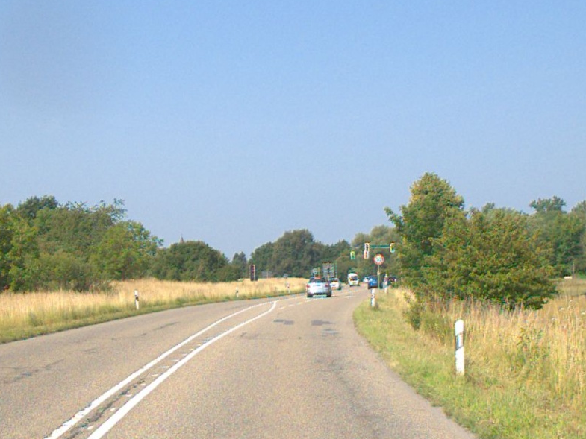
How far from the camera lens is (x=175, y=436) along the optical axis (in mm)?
12205

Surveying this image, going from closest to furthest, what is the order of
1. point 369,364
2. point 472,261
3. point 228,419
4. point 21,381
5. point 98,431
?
point 98,431 → point 228,419 → point 21,381 → point 369,364 → point 472,261

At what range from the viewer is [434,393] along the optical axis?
16777mm

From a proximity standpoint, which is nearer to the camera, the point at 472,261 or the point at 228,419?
the point at 228,419

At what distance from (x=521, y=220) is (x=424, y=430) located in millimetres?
24946

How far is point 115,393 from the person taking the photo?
54.2 ft

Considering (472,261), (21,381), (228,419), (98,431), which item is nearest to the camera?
(98,431)

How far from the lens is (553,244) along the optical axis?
127 feet

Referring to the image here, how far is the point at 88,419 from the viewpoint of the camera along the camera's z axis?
44.1ft

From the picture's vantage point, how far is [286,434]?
497 inches

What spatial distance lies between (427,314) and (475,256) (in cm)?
219

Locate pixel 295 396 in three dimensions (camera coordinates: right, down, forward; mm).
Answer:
(36, 2379, 16875)

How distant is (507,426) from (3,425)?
532 centimetres

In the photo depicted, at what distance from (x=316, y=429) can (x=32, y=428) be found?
3.07 meters

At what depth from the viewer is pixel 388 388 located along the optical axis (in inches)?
738

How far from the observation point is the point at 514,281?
117 ft

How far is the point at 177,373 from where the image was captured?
20.4 m

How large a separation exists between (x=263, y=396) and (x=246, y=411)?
192cm

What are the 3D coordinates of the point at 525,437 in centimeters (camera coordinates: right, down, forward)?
(221, 199, 1150)

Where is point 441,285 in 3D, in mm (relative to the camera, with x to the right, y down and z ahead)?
(4457, 1899, 36346)

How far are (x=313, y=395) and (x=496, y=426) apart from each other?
196 inches

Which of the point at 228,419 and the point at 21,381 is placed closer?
the point at 228,419

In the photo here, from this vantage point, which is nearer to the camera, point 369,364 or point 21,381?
point 21,381
